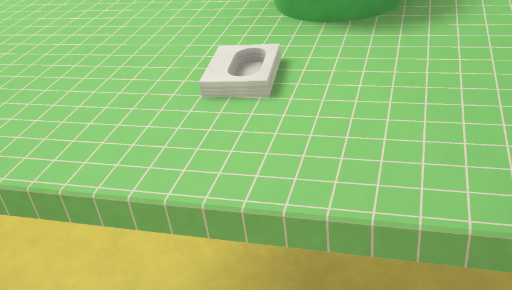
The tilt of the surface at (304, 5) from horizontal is 76°.
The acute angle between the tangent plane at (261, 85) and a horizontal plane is 90°.
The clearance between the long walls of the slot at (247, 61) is 29 millimeters.
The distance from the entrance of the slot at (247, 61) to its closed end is 14 millimeters.
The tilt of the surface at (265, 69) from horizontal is 0°.
